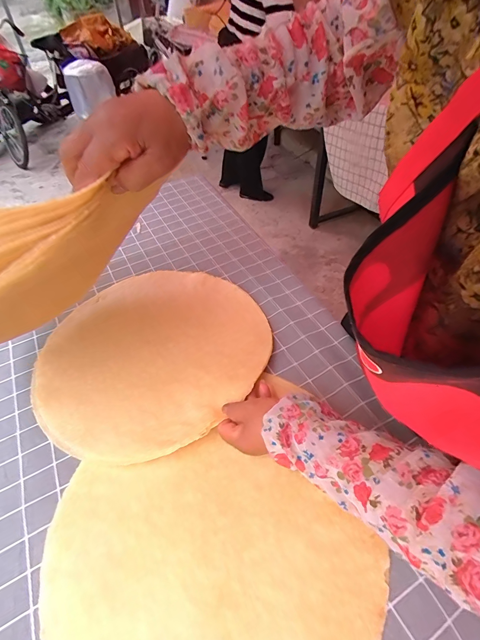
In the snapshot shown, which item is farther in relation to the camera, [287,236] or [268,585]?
[287,236]

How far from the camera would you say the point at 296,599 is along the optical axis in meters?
0.329

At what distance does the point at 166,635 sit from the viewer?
31.4cm

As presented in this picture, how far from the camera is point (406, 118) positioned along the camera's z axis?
23.0 centimetres

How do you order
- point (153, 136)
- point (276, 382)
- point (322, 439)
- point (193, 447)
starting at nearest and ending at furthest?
point (153, 136) → point (322, 439) → point (193, 447) → point (276, 382)

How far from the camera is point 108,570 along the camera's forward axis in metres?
0.348

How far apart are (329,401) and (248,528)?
7.60 inches

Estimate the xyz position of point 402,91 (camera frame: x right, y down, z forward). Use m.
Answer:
(0.108, -0.152, 0.223)

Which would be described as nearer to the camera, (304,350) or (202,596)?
(202,596)

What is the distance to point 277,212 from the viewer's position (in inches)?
83.94

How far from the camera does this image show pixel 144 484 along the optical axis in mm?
403

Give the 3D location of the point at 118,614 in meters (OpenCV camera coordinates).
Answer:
(-0.117, 0.284, 0.325)

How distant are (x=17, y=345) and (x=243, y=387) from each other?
40.4 cm

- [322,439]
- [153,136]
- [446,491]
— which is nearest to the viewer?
[446,491]

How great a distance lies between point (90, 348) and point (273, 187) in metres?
2.082

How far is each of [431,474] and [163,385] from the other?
350mm

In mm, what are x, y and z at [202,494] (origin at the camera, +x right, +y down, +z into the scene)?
(-44, 206, 396)

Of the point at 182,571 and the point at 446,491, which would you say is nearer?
the point at 446,491

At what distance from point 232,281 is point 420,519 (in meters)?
0.482

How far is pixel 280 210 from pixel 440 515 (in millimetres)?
2099

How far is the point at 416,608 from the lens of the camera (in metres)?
0.320

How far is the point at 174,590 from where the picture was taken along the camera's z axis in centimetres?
33.7

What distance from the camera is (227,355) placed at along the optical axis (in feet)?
1.706
